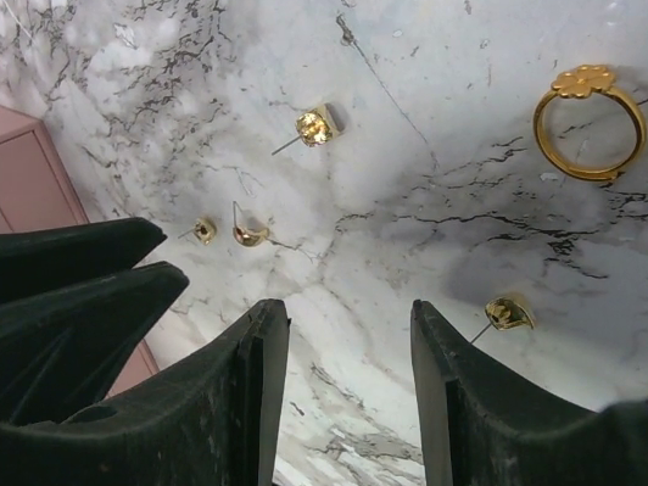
Along the viewing direction, how far away is the spot at (465, 482)? Answer in centimeters. Return JSON.

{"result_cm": 6.5}

Please report the distance between the lens and the spot at (247, 21). Answer in centimeters. Return JSON.

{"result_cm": 14.7}

farther from camera: the spot at (329, 320) than the spot at (576, 147)? Return JSON.

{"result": true}

How far from the camera would you say the spot at (272, 325) is? Answer in centimeters. Return JSON.

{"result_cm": 12.5}

What is the depth value of the spot at (593, 330)? Answer in centimeters. Return JSON.

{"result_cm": 12.6}

From the camera, how far is the spot at (473, 34)? Answer in centimeters. Return JSON.

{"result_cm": 10.7}

